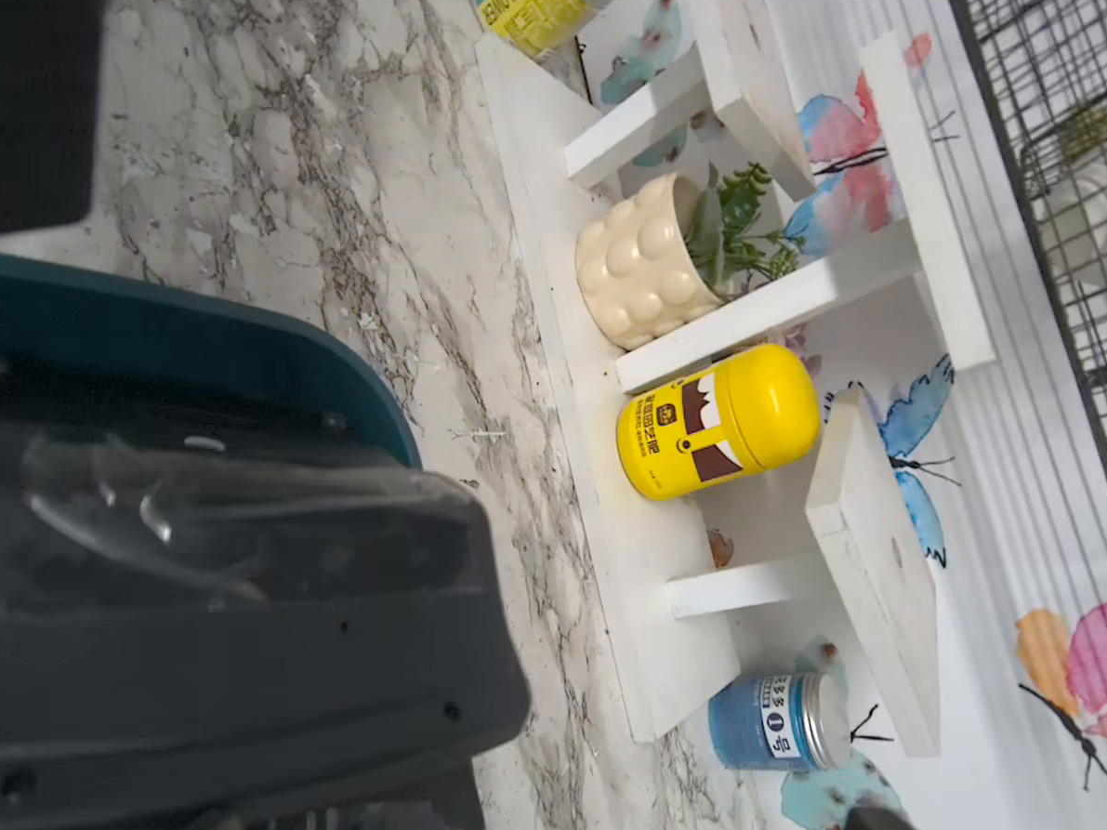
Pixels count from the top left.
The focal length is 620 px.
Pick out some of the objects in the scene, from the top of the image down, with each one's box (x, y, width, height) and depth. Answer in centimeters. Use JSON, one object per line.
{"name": "green plant", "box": [684, 164, 119, 136], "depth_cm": 42.7}
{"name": "cream textured pot", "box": [576, 173, 146, 176], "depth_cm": 42.2}
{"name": "yellow bottle", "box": [617, 344, 204, 155], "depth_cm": 37.2}
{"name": "blue can", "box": [709, 672, 125, 99], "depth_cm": 45.4}

